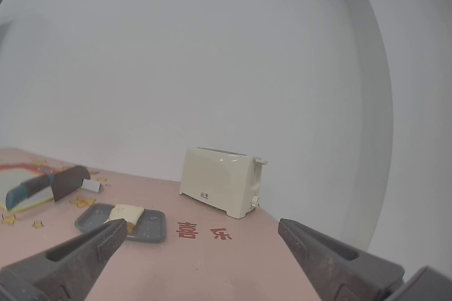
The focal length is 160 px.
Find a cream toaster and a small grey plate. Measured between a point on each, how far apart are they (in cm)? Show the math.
Cream toaster: at (221, 179), depth ≈ 41.9 cm
Small grey plate: at (151, 231), depth ≈ 26.8 cm
Offset across the image ≈ 15.7 cm
Depth offset = 41.9 - 26.8 = 15.1 cm
Distance = sqrt(offset across the image^2 + depth offset^2) = sqrt(15.7^2 + 15.1^2) = 21.8 cm
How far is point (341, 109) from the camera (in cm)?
77.8
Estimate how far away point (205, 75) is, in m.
0.678
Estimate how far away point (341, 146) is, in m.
0.789
